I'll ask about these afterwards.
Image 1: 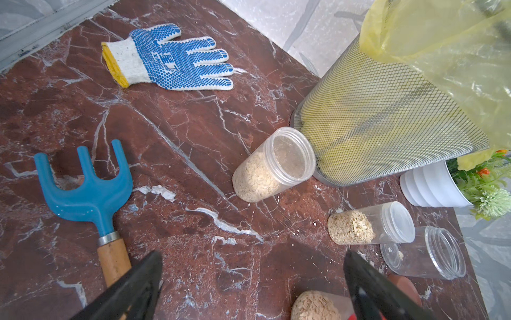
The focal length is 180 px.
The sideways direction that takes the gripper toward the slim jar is right.
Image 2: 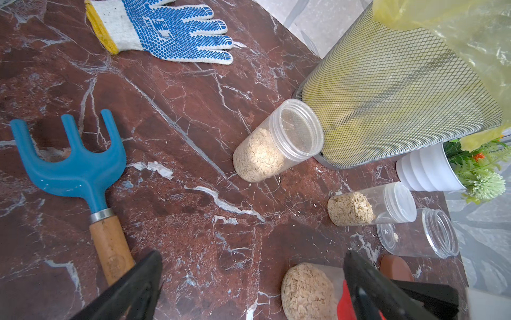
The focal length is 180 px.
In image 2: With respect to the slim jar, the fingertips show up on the left side of the frame.
